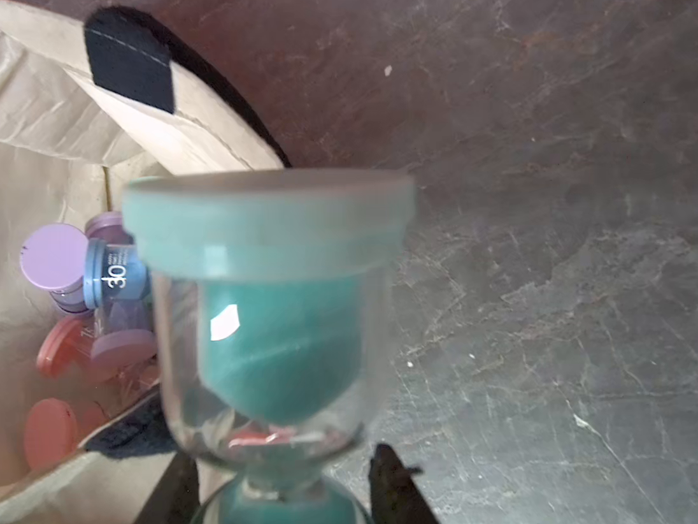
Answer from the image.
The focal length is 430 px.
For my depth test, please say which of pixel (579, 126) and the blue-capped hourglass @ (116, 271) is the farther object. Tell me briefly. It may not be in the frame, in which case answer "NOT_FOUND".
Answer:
Pixel (579, 126).
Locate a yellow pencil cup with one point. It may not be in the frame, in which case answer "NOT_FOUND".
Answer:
NOT_FOUND
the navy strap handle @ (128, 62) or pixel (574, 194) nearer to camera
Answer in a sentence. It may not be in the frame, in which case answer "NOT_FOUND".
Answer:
The navy strap handle @ (128, 62) sits closer.
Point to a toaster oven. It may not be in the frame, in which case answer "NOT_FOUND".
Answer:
NOT_FOUND
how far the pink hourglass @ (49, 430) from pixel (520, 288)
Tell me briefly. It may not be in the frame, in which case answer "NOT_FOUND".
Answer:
Roughly 308 mm in a straight line.
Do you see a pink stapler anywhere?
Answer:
No
